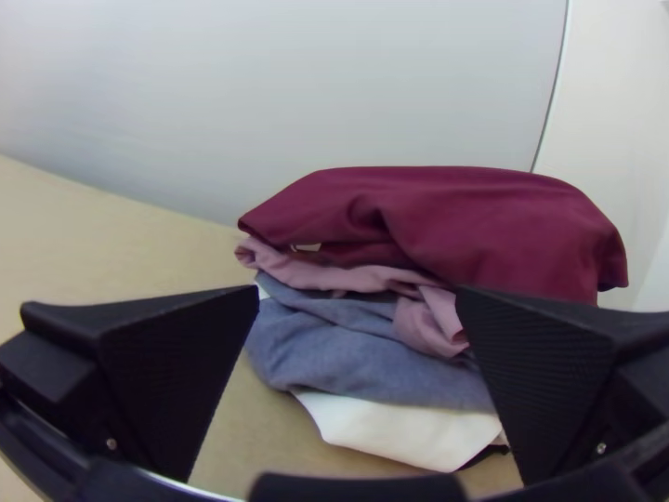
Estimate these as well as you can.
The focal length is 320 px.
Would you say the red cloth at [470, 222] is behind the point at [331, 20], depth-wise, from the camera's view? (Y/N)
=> N.
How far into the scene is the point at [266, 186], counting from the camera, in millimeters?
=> 593 mm, roughly.
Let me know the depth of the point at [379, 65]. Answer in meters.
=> 0.519 m from the camera.
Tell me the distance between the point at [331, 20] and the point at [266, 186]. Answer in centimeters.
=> It's about 33.9 cm.
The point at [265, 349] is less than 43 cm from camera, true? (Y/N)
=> Y.
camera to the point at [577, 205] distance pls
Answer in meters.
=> It's roughly 0.170 m from the lens.
